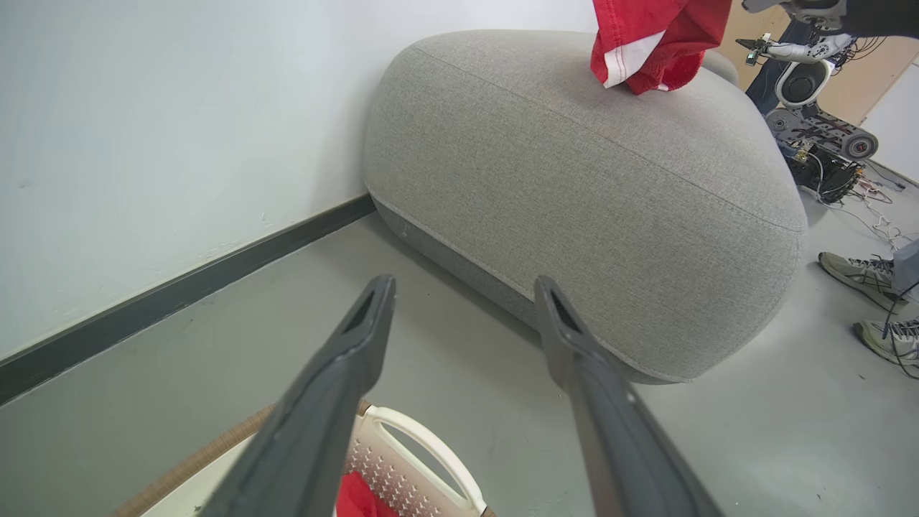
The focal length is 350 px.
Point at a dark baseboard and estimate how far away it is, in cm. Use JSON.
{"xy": [90, 338], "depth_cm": 34.8}
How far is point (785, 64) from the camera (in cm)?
160.1
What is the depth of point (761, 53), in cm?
155.2
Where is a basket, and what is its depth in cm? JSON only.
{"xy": [400, 478], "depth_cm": 27.9}
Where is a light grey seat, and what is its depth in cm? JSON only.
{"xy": [614, 191], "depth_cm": 34.9}
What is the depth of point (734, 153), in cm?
36.1
